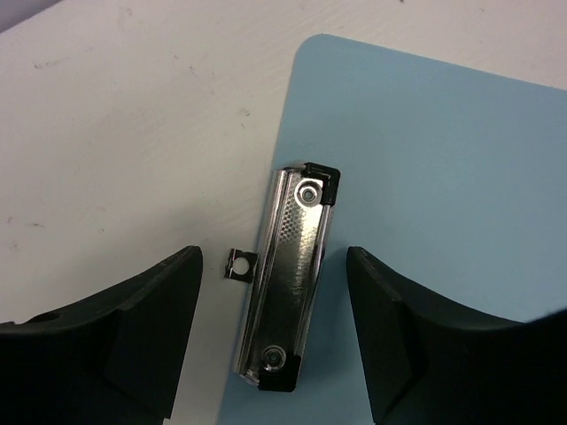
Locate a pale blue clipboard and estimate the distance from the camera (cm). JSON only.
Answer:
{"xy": [425, 169], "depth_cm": 15.2}

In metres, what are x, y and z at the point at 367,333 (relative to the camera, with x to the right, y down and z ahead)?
(0.027, 0.038, 0.113)

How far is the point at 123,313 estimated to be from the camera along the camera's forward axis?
0.263 feet

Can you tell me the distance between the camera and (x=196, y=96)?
5.91 inches

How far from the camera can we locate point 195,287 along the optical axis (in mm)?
141

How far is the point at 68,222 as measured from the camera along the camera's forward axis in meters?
0.15

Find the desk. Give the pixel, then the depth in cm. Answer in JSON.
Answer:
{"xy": [107, 124], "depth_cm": 14.9}

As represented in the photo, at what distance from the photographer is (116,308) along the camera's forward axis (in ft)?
0.27

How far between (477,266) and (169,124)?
0.490ft

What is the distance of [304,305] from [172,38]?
12.8 cm

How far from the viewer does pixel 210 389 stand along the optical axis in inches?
5.96

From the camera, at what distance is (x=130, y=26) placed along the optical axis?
0.490 feet

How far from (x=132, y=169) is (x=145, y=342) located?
8.4cm

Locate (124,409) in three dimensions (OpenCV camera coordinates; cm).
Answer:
(-3.9, 4.6, 8.2)

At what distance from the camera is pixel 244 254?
0.15 m

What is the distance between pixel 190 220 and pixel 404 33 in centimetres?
12.5
